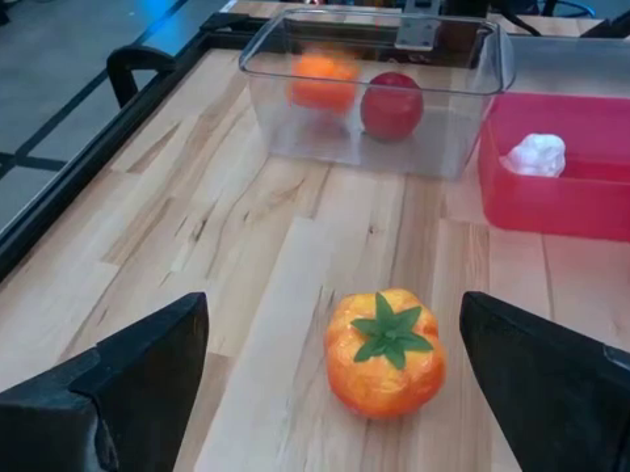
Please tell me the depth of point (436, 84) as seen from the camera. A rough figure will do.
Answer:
55 centimeters
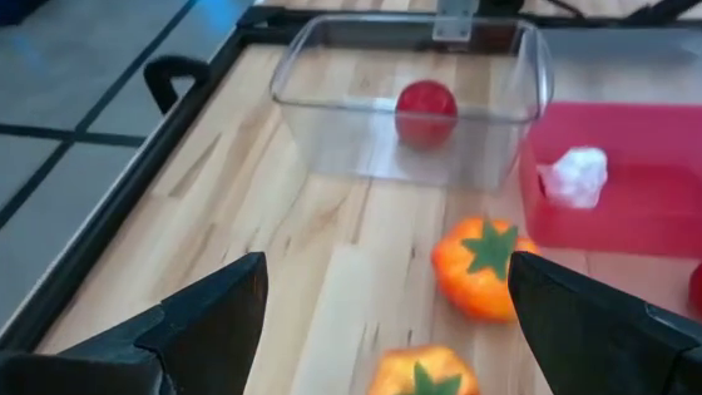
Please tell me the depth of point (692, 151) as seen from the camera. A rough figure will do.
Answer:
38 centimeters
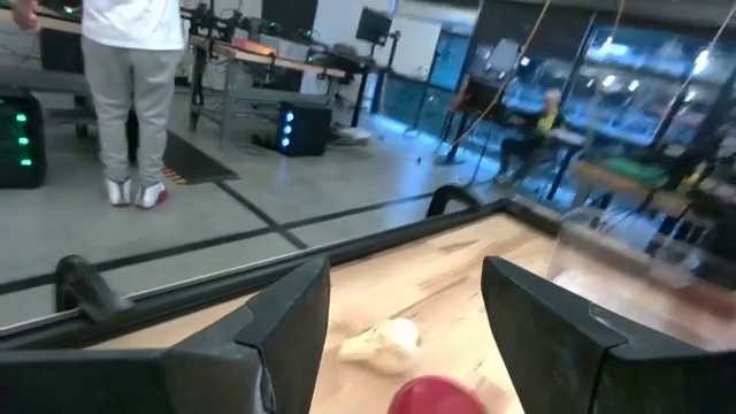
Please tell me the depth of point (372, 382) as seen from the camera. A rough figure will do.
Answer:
30 centimeters
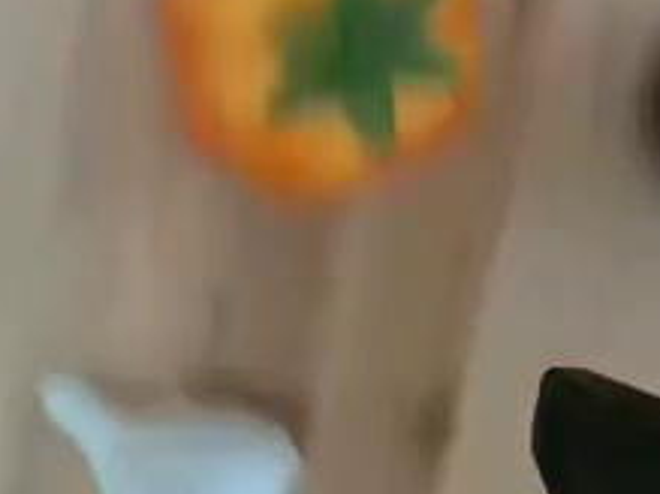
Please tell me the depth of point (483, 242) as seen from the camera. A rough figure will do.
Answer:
30 centimeters
